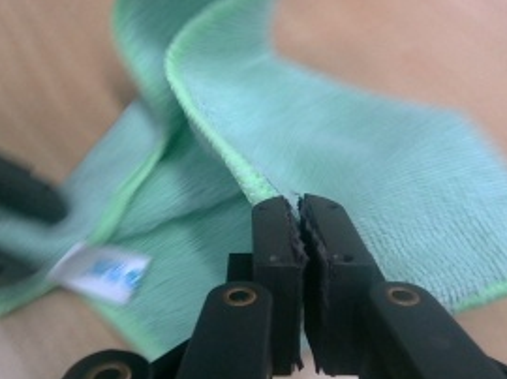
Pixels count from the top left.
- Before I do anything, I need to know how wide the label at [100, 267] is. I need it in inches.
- 0.9 in
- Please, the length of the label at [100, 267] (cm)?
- 3.3 cm
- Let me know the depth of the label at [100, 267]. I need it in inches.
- 6.6 in
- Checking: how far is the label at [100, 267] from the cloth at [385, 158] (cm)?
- 12.9 cm
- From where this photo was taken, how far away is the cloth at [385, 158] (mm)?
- 177 mm
